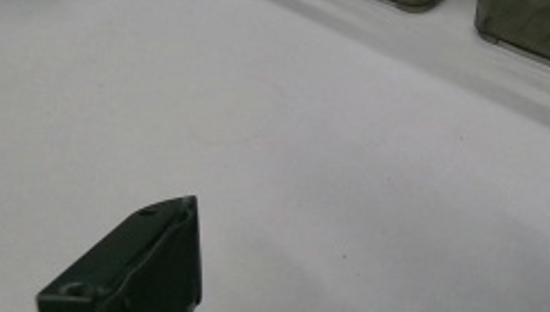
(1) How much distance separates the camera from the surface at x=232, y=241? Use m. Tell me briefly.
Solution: It's 0.152 metres away.
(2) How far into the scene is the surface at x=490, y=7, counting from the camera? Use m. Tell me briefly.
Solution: The surface at x=490, y=7 sits about 0.186 metres away.
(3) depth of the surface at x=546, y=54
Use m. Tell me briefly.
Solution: Maybe 0.177 metres.
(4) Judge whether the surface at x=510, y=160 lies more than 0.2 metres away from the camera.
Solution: no
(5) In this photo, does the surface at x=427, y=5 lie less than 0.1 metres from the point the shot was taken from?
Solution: no
